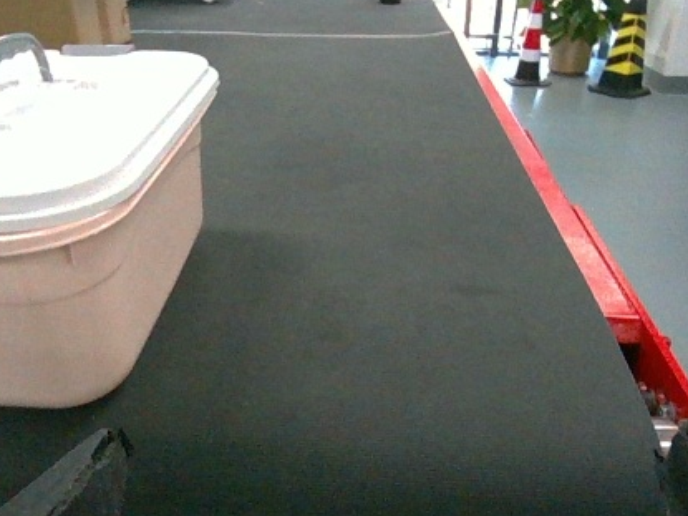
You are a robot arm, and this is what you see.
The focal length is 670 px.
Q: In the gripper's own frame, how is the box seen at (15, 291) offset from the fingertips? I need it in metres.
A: left by 0.182 metres, down by 0.105 metres, forward by 0.231 metres
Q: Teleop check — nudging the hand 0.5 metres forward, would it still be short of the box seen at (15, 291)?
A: no
